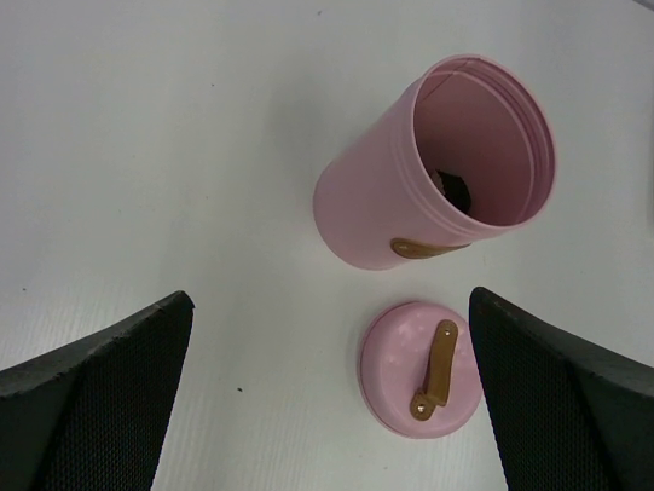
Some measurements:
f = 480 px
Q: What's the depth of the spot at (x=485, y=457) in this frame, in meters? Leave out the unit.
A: 0.399
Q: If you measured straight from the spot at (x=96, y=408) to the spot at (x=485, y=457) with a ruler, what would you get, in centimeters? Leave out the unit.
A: 38.6
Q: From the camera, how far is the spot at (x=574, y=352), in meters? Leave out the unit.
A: 0.092
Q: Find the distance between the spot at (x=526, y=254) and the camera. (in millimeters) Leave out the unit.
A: 458
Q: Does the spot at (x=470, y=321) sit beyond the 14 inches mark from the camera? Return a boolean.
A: False
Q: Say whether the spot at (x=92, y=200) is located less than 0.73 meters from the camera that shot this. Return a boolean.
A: True
